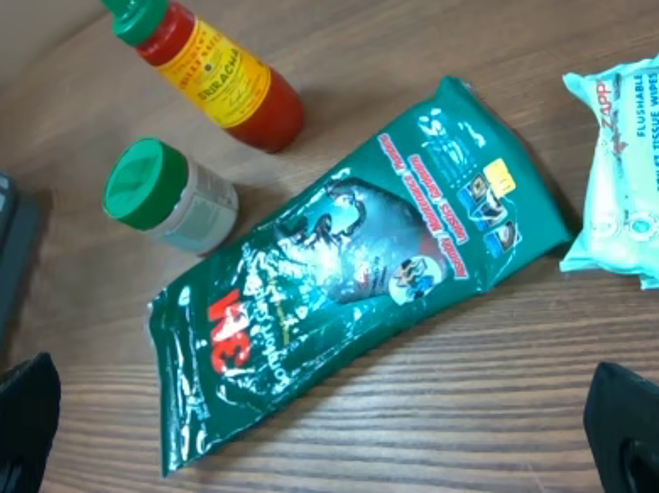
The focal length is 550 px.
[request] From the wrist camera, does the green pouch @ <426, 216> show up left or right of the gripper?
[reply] From what I can see, right.
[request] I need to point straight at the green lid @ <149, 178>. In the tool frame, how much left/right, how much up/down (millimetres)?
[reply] To line the gripper up with the green lid @ <149, 178> in its own frame, it should move 122mm left and 80mm down.
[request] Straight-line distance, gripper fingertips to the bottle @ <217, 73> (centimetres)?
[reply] Something like 30.9cm.
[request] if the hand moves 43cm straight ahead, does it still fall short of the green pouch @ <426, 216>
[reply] nope
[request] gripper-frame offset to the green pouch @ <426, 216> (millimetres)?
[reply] Move the gripper 60mm right, 77mm down and 213mm forward.
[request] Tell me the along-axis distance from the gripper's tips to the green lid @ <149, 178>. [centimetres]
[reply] Something like 27.6cm.
